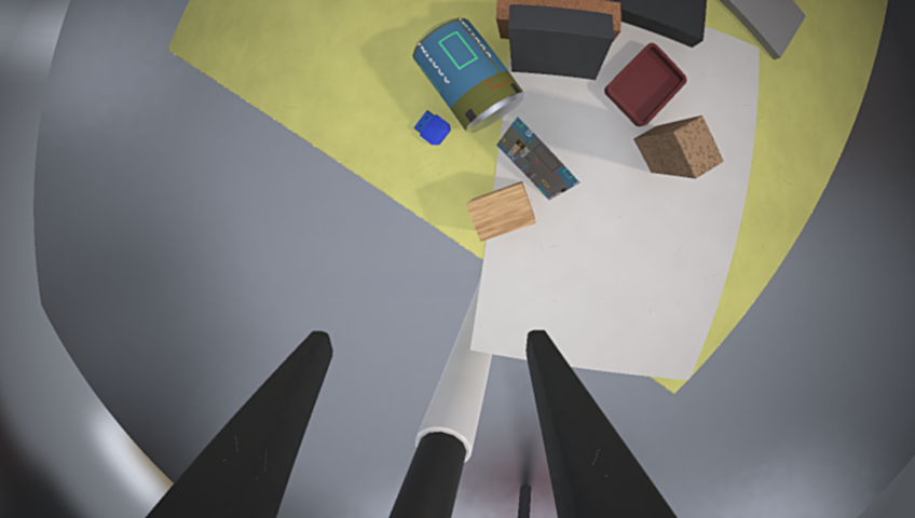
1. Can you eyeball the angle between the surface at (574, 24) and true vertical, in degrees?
approximately 77 deg
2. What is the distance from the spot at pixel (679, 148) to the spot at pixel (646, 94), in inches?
approximately 5.2 inches
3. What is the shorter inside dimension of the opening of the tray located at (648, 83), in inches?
approximately 2.1 inches
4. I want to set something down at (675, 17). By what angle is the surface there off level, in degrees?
approximately 0 deg
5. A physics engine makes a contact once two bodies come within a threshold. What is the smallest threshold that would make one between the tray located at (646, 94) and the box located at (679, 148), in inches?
approximately 0.3 inches
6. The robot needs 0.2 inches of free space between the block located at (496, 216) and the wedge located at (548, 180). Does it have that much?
yes
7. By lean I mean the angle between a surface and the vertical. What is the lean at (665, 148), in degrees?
approximately 0 deg
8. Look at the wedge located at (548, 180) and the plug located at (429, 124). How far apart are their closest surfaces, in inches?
approximately 2.2 inches
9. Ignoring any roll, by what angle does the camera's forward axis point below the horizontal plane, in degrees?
approximately 71 deg
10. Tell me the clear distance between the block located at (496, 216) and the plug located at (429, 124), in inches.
approximately 2.9 inches
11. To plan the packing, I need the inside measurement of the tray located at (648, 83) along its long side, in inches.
approximately 3.1 inches
